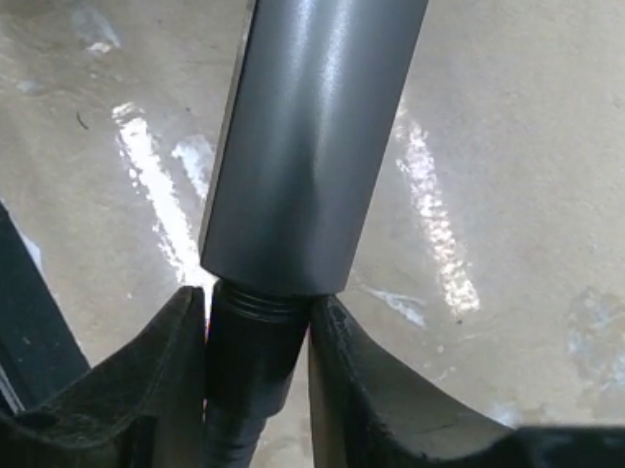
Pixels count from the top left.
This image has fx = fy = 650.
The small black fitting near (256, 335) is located 2.2 centimetres from the end effector's fingertips.
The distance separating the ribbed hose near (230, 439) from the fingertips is 3.1 centimetres.
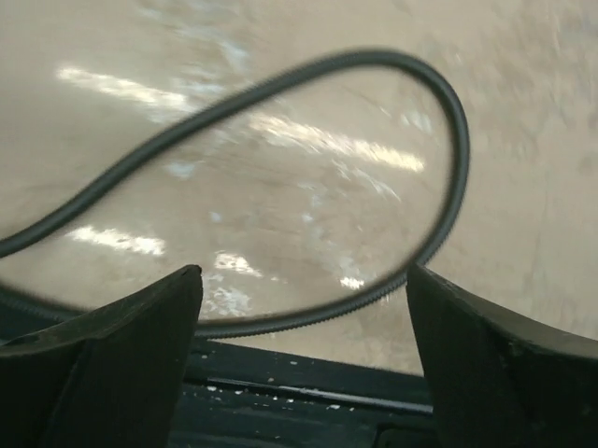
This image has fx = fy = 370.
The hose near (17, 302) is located 27.5 centimetres from the end effector's fingertips.
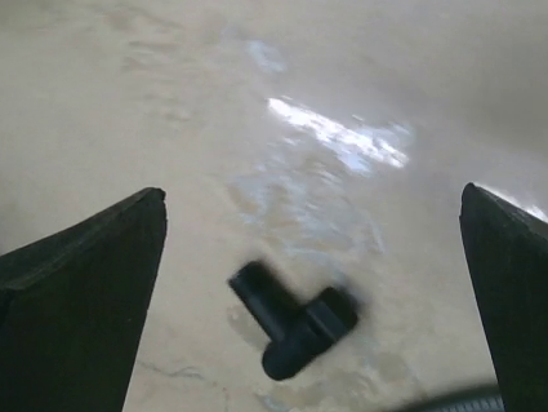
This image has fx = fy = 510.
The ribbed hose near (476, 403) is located 15.6 centimetres from the end effector's fingertips.
